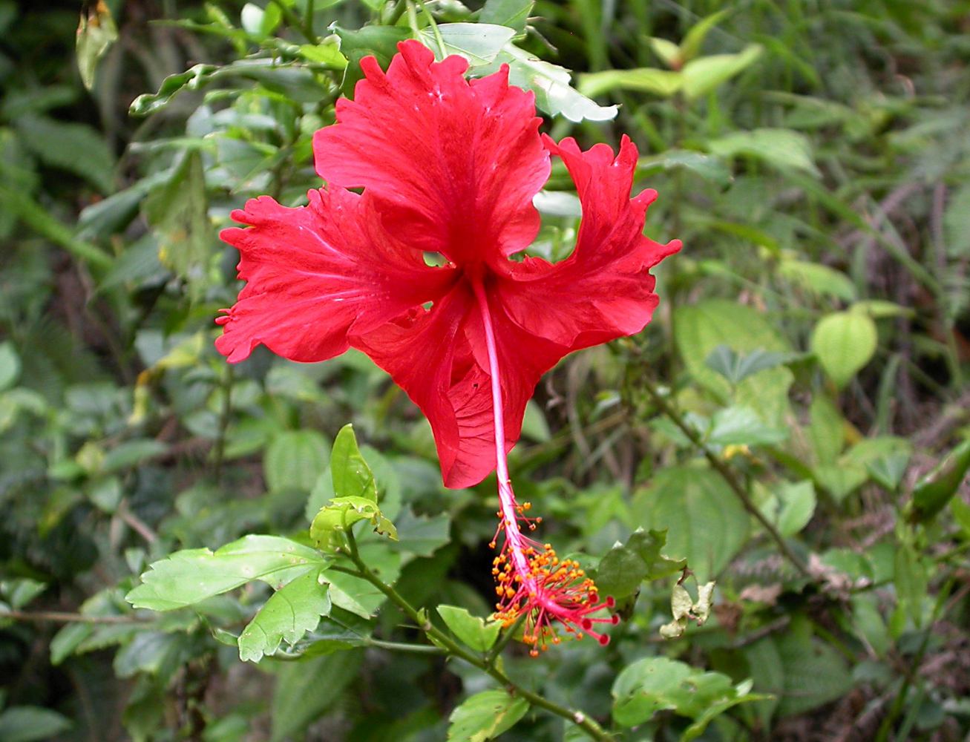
0.026 metres of clearance, enough for the hibiscus petal at (318, 277)? Answer: nope
Estimate the actual length of the stamen filament. Report lengths in m. No need to be exact. Answer: 0.09
